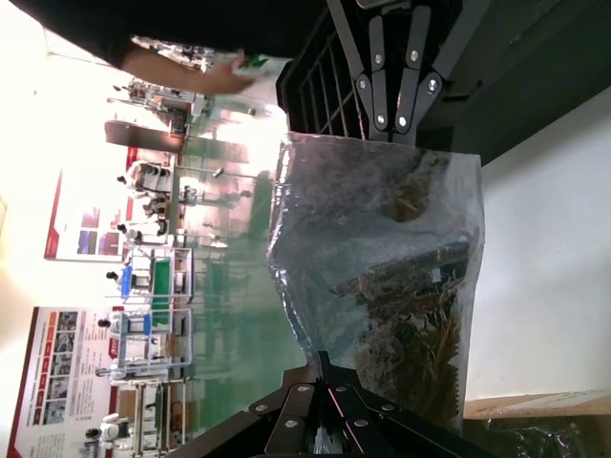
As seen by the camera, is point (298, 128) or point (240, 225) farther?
point (240, 225)

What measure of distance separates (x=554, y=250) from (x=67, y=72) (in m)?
8.314

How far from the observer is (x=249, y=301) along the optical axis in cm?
370.0

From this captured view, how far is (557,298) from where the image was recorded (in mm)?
391

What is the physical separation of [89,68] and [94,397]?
578.4 centimetres

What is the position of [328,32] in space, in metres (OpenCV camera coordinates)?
(0.043, -0.326, 0.625)

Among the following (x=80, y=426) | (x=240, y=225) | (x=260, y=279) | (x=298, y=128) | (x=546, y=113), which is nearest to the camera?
(x=546, y=113)

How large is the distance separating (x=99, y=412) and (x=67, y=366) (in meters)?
0.890

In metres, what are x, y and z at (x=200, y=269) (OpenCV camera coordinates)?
(-1.617, 0.672, 5.943)

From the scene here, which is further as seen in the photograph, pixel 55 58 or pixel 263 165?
pixel 55 58

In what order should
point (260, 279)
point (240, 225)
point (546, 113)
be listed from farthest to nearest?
point (240, 225)
point (260, 279)
point (546, 113)

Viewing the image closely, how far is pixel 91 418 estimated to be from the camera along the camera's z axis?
580.5 centimetres

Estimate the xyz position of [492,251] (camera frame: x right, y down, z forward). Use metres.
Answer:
(0.236, 0.030, 0.465)

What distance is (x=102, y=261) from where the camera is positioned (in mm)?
6477

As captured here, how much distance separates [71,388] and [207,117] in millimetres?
4795

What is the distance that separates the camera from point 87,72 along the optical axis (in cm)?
687.7

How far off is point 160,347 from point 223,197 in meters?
2.778

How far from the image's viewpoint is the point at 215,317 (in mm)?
4871

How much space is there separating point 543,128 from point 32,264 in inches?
293.89

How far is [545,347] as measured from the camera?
1.301 feet

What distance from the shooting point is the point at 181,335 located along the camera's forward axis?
19.632 feet

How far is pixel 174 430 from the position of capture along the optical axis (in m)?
5.392

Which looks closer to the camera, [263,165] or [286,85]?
[286,85]
